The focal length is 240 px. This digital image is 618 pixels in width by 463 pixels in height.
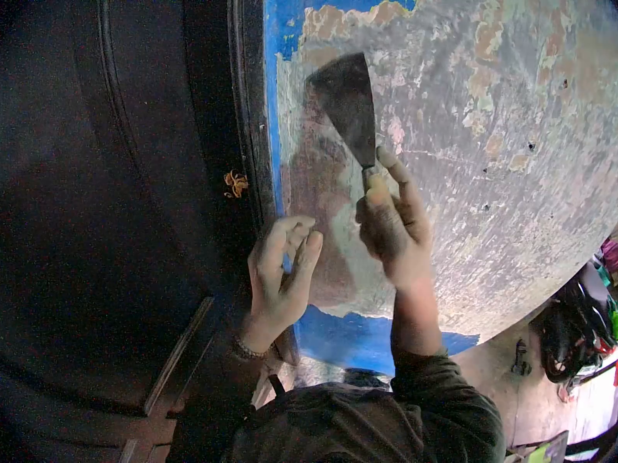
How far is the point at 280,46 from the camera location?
202 millimetres

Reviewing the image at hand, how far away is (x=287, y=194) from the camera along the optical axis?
367 millimetres

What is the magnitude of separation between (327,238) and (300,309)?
0.196 meters

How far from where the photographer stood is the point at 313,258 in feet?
0.730

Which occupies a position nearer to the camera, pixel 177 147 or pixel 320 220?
pixel 177 147

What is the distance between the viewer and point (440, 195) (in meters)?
0.272

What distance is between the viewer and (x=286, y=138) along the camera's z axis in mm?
293

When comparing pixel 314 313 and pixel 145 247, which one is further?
pixel 314 313

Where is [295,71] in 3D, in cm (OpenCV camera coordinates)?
(-1.7, -17.9, 22.4)

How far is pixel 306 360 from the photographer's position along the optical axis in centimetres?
120.2

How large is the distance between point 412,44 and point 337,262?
0.378 metres

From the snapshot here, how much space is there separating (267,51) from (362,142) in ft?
0.472

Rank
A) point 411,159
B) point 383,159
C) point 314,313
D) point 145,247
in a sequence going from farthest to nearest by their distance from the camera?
point 314,313
point 145,247
point 411,159
point 383,159

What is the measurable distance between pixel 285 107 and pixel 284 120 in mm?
19

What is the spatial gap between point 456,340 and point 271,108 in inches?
28.05

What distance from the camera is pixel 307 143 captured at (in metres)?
0.291

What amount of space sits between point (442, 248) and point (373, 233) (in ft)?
0.614

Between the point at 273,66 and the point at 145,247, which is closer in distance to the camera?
the point at 273,66

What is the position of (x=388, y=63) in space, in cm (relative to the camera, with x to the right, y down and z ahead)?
(7.8, -16.7, 18.4)

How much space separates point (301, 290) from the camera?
221mm

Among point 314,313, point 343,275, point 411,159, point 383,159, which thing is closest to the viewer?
point 383,159

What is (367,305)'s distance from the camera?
0.541m

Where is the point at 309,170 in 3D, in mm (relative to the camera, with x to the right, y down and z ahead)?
(1, -83, 322)
